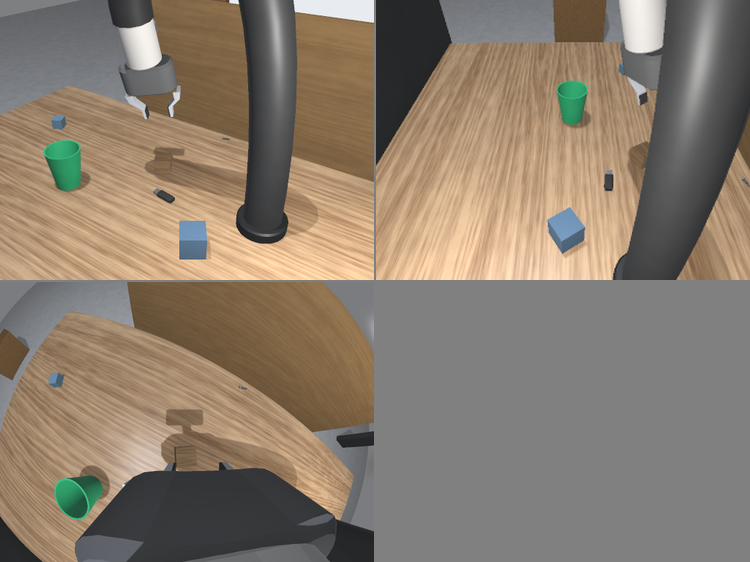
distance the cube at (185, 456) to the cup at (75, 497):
219 millimeters
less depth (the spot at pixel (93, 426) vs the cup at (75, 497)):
the cup at (75, 497)
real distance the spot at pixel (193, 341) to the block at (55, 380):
637 millimeters
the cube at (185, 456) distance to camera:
241 millimeters
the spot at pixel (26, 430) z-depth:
217 millimeters
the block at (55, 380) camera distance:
226 millimeters
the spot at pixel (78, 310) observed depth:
1047 millimeters
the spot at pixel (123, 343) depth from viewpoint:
287 millimeters
